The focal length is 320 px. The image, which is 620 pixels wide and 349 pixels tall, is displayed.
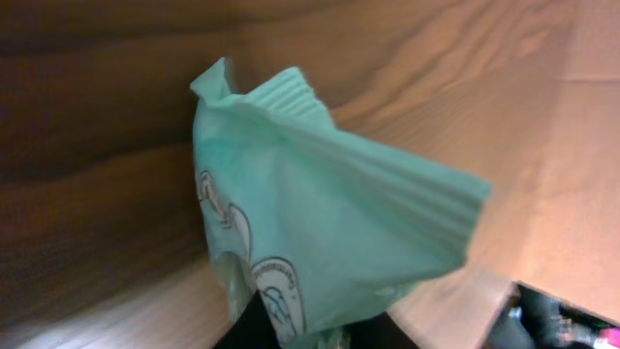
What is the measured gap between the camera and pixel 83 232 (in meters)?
0.078

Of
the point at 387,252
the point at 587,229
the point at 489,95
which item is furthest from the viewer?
the point at 587,229

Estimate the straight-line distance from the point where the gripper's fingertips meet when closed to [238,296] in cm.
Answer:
2.4

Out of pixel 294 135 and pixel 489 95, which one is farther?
pixel 489 95

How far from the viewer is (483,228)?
0.360 metres

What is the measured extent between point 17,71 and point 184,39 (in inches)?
1.45

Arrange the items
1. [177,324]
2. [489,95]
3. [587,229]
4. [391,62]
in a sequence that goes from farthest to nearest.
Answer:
[587,229] > [489,95] > [391,62] > [177,324]

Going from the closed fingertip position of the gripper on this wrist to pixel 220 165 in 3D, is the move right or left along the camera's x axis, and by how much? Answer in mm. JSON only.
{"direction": "left", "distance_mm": 23}

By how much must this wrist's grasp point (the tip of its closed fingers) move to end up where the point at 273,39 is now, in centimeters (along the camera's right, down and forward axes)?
(-1.1, -7.9, 1.0)

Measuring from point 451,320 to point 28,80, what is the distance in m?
0.415

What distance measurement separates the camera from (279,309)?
69 millimetres

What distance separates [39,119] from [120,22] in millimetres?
28

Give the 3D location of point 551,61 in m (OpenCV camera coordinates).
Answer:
(0.316, -0.144, 0.402)

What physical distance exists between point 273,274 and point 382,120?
113 mm

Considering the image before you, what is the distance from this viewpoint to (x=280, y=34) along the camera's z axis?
106 mm

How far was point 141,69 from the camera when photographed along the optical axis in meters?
0.079

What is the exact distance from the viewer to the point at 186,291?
0.102 m

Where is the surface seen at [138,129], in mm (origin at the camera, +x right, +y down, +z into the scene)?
(-44, -11, 81)

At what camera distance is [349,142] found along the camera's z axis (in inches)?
2.78

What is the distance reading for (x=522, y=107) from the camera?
0.354 metres

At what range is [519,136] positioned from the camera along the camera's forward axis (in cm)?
37.2

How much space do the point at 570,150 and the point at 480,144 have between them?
350 mm

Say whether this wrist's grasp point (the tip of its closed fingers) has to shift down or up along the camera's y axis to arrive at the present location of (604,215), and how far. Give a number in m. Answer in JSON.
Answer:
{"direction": "down", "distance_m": 0.034}

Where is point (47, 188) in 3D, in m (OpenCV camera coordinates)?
(-0.059, 0.004, 0.071)

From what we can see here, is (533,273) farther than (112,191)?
Yes

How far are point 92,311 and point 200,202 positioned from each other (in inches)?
1.56

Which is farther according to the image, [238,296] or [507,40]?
[507,40]
